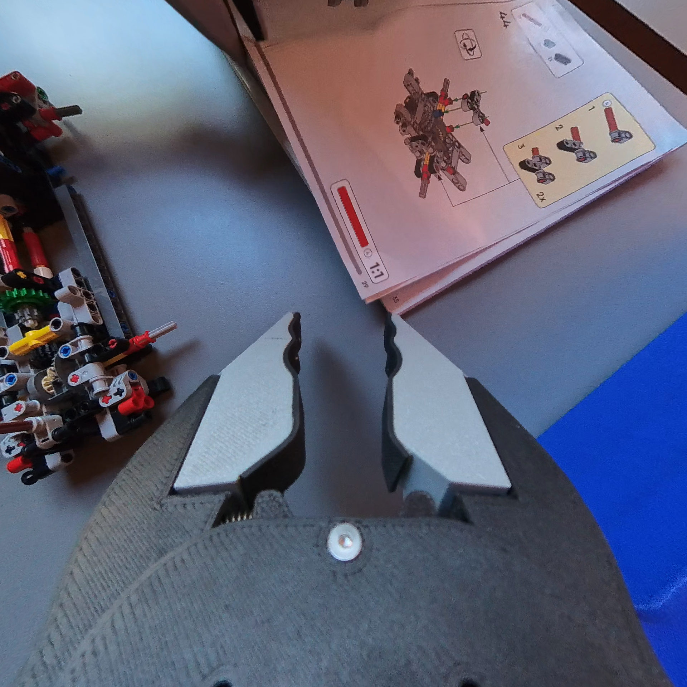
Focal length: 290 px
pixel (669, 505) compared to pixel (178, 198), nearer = pixel (669, 505)
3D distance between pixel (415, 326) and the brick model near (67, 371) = 0.189 m
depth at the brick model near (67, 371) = 0.151 m
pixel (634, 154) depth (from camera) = 0.165 m
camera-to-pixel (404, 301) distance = 0.164 m
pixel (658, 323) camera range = 0.157 m
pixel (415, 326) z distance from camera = 0.167 m
